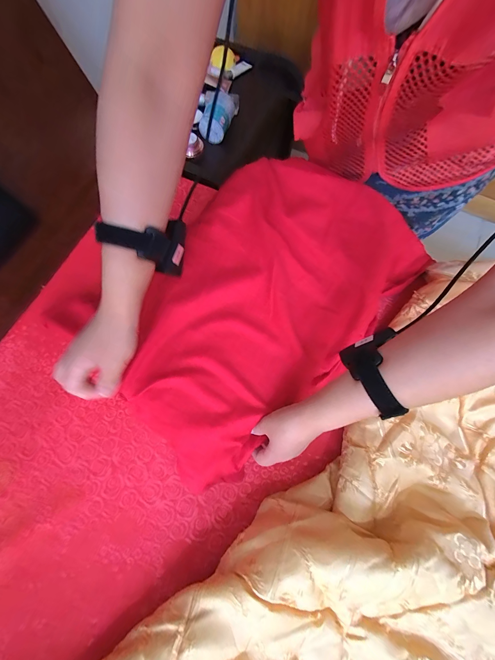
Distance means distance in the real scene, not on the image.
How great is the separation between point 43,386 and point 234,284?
1.224 ft

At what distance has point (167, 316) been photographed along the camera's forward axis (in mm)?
381

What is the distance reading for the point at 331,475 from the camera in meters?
0.402

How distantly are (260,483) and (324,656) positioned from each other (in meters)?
0.201

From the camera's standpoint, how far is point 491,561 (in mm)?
339

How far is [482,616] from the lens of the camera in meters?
0.319

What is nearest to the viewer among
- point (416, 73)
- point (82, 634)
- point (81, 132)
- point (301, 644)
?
point (416, 73)

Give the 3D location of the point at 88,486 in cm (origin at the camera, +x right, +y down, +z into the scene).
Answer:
(-24.8, 24.3, 41.0)

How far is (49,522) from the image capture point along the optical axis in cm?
39.3

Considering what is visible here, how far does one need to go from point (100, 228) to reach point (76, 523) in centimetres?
42.9

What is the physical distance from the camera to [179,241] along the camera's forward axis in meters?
0.340

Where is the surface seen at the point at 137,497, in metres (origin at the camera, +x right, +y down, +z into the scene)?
(-0.170, 0.260, 0.408)

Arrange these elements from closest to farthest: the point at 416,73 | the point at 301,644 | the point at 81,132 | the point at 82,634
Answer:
the point at 416,73 < the point at 301,644 < the point at 82,634 < the point at 81,132

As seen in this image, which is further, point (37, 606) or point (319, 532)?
point (37, 606)

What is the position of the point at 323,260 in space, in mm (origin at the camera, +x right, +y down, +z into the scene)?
(119, -109, 411)

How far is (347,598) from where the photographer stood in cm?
30.8

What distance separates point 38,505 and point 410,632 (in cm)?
54.2

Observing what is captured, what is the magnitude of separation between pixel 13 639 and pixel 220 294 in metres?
0.554

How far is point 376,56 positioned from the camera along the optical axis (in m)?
0.245

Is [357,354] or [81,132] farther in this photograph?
[81,132]

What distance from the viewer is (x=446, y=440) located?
1.322 ft

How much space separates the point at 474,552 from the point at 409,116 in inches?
22.57
